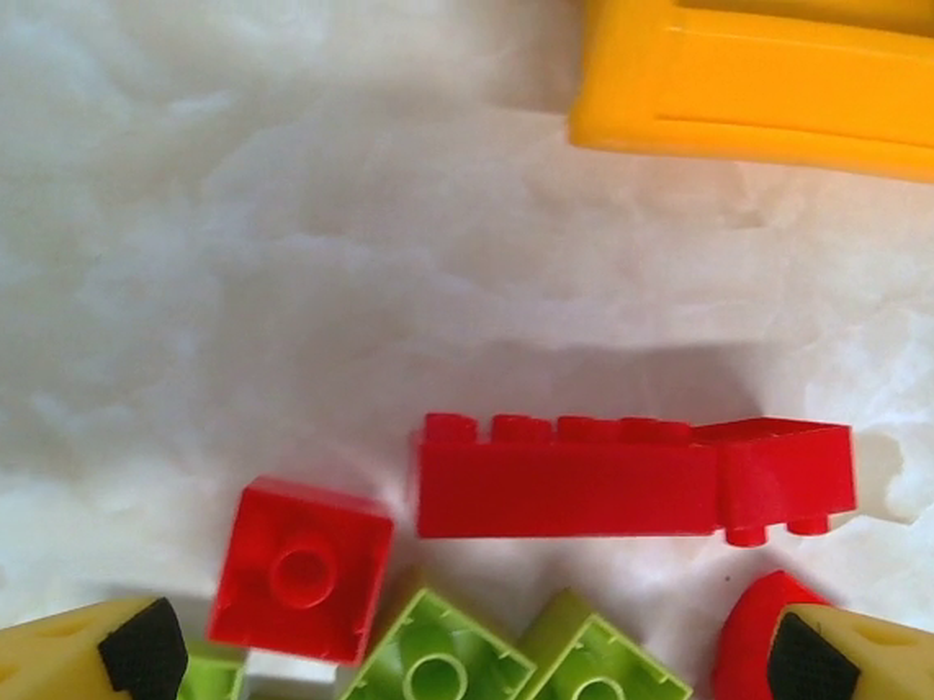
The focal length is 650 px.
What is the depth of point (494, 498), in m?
0.128
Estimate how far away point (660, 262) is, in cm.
16.7
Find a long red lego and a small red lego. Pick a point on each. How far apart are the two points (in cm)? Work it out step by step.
Long red lego: pixel (571, 475), depth ≈ 13.1 cm
Small red lego: pixel (306, 556), depth ≈ 13.3 cm
Difference in the image plane ≈ 5.7 cm
Depth difference = 13.3 - 13.1 = 0.2 cm
Distance = sqrt(difference in the image plane^2 + depth difference^2) = sqrt(5.7^2 + 0.2^2) = 5.7 cm
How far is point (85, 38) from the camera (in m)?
0.143
